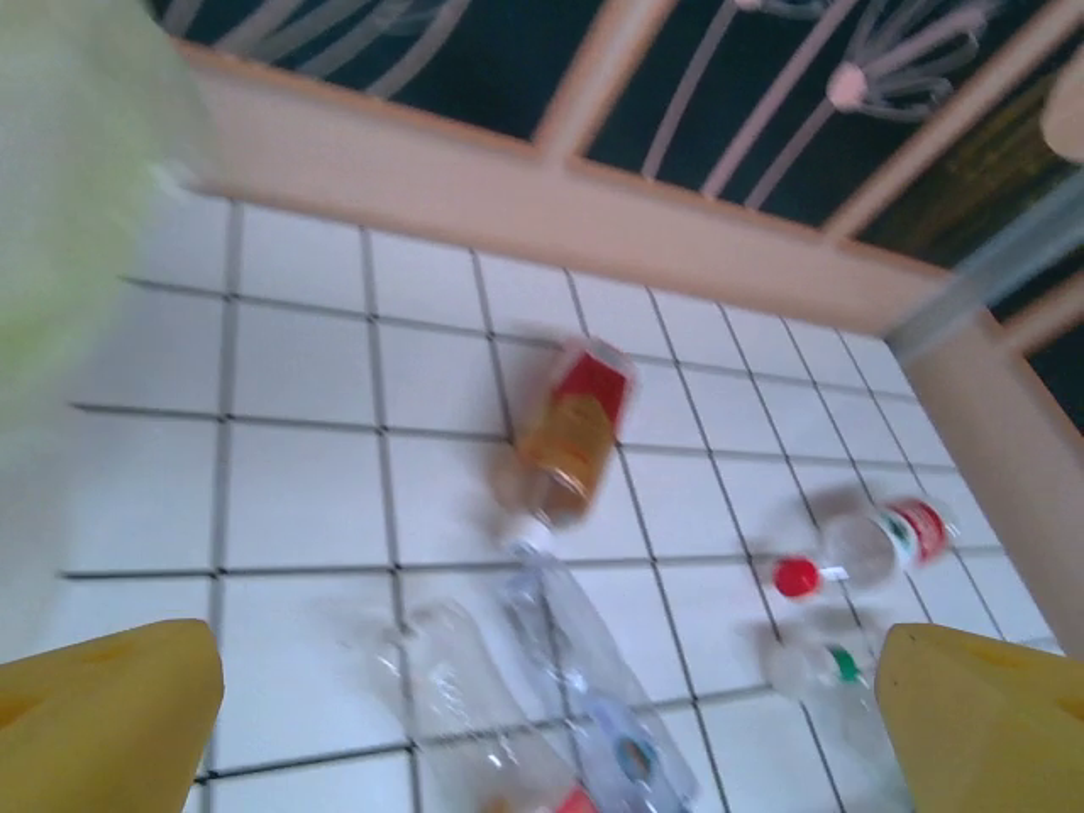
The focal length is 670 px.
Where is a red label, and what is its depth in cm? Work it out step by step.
Position in the image: (917, 512)
Opposite edges: (908, 499), (937, 555)
Span in the image = √((937 − 908)² + (555 − 499)²) = 63 px
Physical span ≈ 5.3 cm
Depth = focal length × physical span ÷ span in the image = 670 × 5.3 ÷ 63 = 56.4 cm
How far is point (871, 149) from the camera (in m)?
0.626
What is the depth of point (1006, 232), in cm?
78.3
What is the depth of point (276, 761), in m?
0.328
